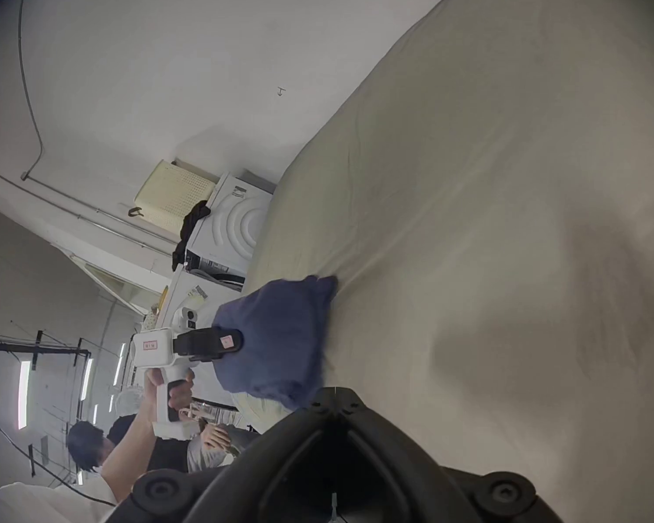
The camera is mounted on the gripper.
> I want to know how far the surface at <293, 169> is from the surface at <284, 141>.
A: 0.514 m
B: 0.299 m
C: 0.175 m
B
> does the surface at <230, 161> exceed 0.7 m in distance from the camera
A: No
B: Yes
B
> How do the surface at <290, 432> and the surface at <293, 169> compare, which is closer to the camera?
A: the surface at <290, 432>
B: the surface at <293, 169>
A
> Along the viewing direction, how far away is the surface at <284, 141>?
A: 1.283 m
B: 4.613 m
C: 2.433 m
A
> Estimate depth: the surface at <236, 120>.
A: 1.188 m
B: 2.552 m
A
